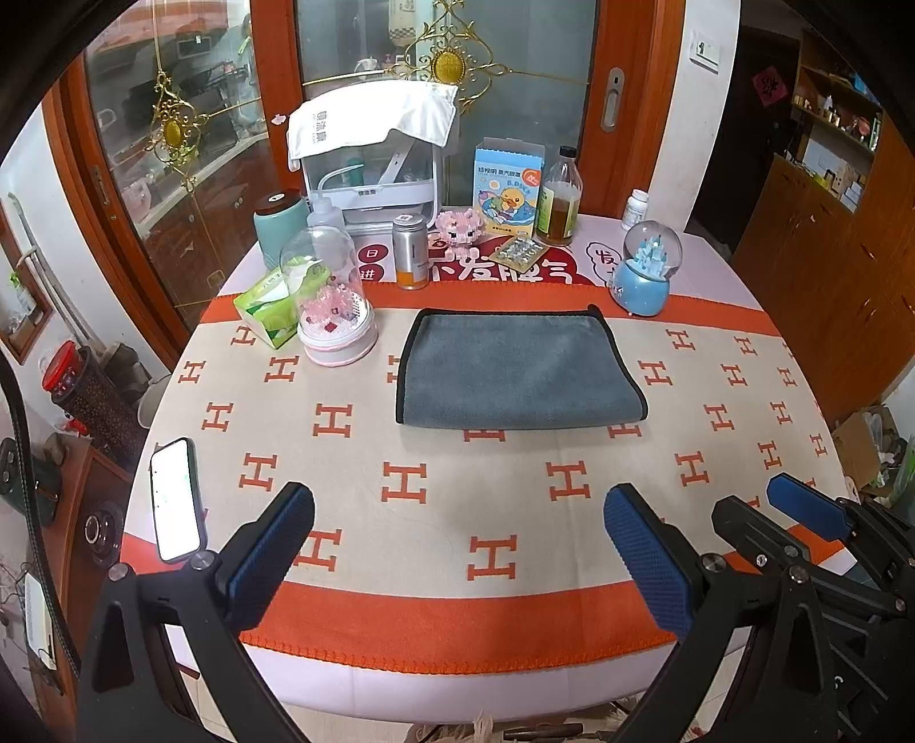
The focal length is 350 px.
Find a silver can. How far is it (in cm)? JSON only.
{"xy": [411, 233], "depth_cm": 46.6}
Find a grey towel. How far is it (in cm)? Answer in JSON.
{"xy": [472, 370], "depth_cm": 43.1}
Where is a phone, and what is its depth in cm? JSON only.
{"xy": [172, 470], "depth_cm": 33.4}
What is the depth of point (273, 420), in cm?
39.6
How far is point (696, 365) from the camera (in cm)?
46.1
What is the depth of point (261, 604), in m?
0.070
